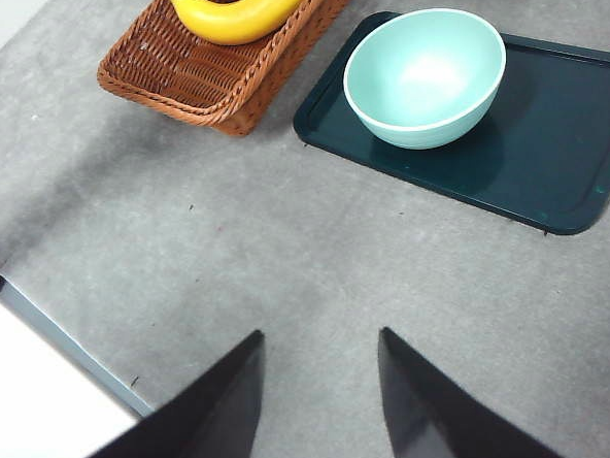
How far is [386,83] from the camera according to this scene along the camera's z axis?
1.308 ft

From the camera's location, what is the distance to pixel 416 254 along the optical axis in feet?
1.138

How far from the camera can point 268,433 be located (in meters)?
0.322

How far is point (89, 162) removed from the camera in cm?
52.2

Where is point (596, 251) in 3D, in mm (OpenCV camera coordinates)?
(195, 15, 306)

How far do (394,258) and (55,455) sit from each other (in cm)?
30.5

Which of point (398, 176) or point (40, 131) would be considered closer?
point (398, 176)

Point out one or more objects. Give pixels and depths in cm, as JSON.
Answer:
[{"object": "basket", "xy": [209, 80], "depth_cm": 50.7}, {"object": "bowl", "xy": [425, 78], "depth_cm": 40.1}]

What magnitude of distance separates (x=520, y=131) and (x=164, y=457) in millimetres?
366

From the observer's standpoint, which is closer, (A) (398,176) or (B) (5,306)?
(A) (398,176)

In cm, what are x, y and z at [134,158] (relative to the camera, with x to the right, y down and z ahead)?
(-18.0, -7.5, 50.1)

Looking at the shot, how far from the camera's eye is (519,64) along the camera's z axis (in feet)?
1.289

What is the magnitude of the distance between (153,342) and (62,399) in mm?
88

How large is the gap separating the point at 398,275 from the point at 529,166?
5.05 inches

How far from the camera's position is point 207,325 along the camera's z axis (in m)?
0.377

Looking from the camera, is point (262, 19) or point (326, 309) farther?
point (262, 19)

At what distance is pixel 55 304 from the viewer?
44.1 cm

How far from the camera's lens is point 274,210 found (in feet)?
1.340
